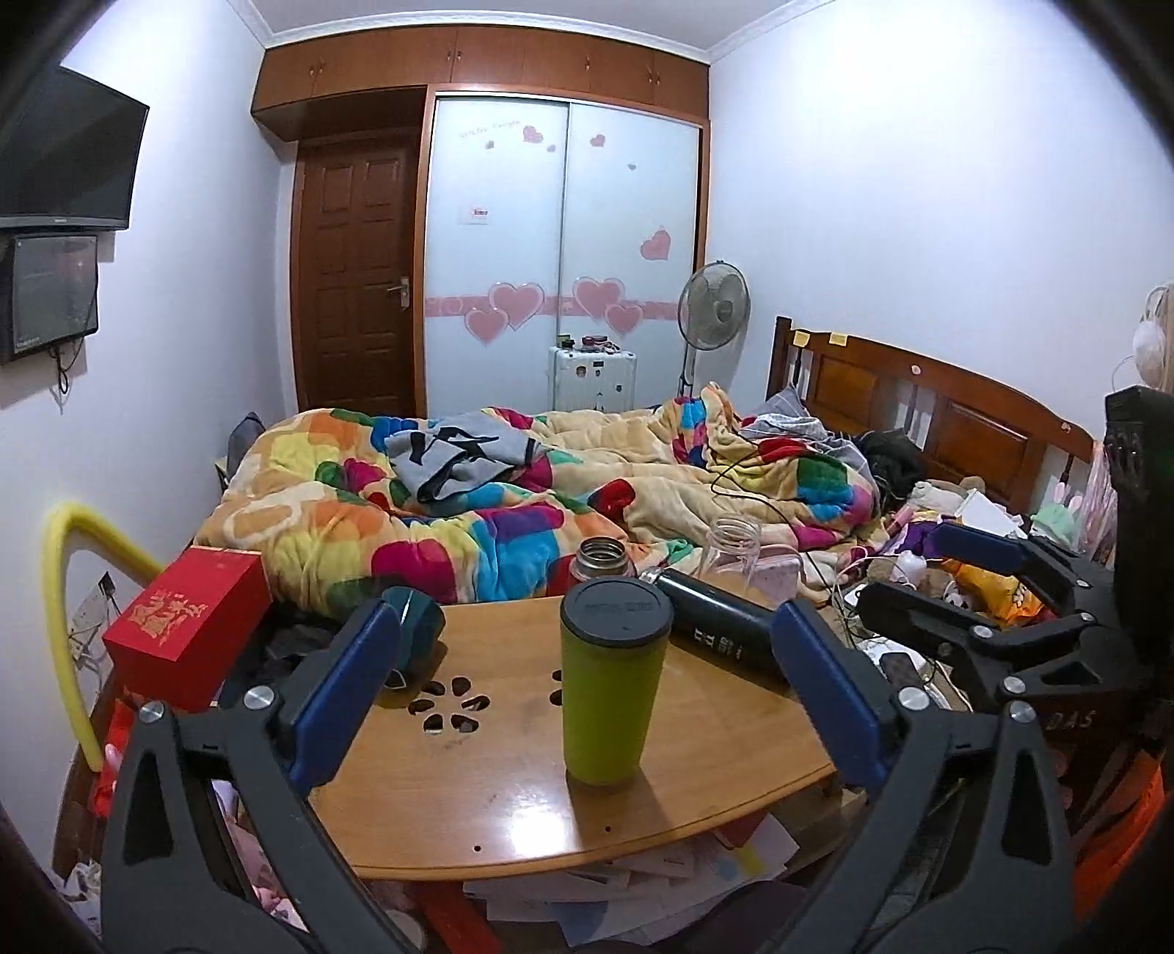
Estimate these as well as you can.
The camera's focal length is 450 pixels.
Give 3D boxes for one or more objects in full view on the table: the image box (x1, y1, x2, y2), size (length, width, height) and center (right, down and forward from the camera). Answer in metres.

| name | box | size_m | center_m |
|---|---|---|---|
| green tumbler | [561, 577, 673, 787] | [0.061, 0.052, 0.183] | [0.013, 0.161, 0.281] |

